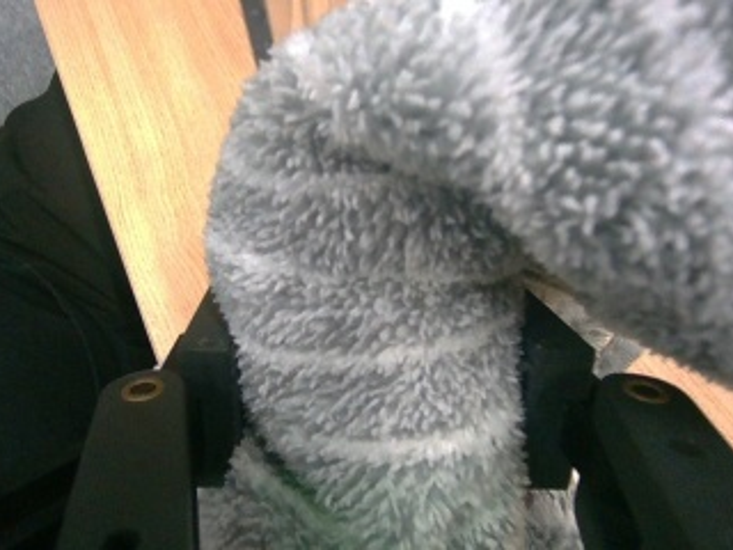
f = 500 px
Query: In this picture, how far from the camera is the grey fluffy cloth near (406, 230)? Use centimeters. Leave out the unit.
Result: 6.6
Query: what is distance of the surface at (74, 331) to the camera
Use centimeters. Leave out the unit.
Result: 23.3
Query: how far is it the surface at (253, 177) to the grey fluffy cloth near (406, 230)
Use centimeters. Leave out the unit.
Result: 2.3
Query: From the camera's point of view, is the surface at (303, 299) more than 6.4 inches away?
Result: No.
